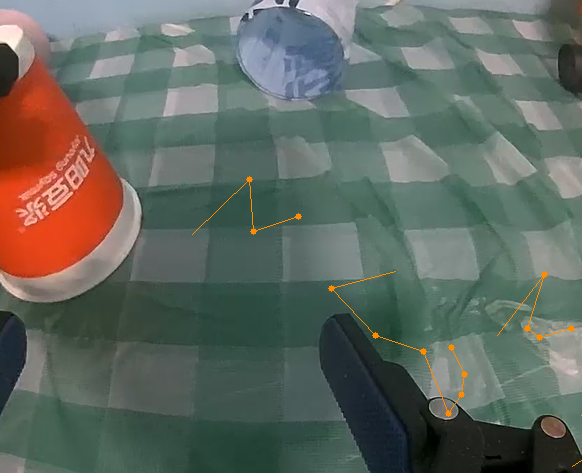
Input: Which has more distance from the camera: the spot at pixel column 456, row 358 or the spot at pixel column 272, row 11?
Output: Checking the spot at pixel column 272, row 11 against the spot at pixel column 456, row 358, the farther from the camera turns out to be the spot at pixel column 272, row 11.
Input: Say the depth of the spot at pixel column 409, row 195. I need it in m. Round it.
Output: The image puts the spot at pixel column 409, row 195 at a depth of 0.21 meters.
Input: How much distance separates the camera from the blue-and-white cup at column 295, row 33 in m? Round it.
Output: Looking through the camera, the blue-and-white cup at column 295, row 33 is about 0.23 meters away.
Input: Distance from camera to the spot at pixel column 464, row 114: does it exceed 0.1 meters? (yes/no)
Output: Yes.
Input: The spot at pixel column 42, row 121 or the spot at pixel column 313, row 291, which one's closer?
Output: Comparing the spot at pixel column 313, row 291 and the spot at pixel column 42, row 121, the smaller distance from the camera belongs to the spot at pixel column 42, row 121.
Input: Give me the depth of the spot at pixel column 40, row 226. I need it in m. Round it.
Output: The distance from the camera to the spot at pixel column 40, row 226 is 0.15 meters.
